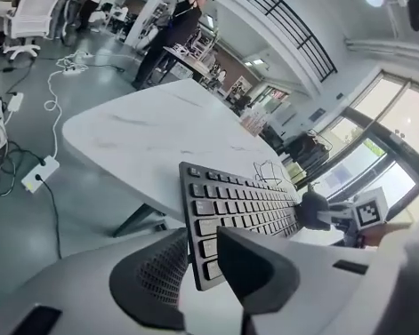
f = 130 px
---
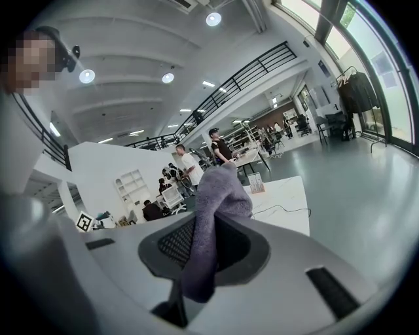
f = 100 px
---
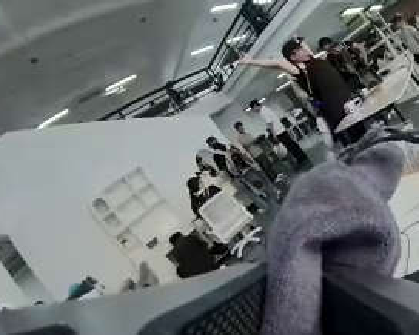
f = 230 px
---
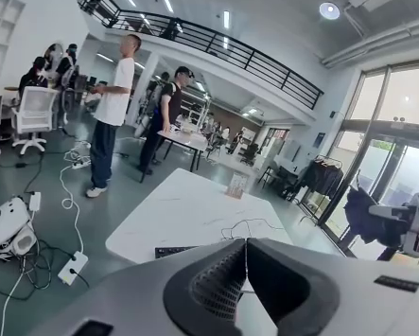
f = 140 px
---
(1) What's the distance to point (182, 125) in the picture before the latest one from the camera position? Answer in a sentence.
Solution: The camera sees point (182, 125) in the picture before the latest one at a depth of 4.788 metres.
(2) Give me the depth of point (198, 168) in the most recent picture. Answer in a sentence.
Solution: The depth at point (198, 168) in the most recent picture is 3.214 metres.
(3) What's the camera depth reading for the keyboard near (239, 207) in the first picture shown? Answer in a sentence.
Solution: Relative to the camera, the keyboard near (239, 207) in the first picture shown sits at a depth of 0.164 metres.
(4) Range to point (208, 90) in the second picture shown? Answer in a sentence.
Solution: Point (208, 90) in the second picture shown sits 6.242 metres from the camera.
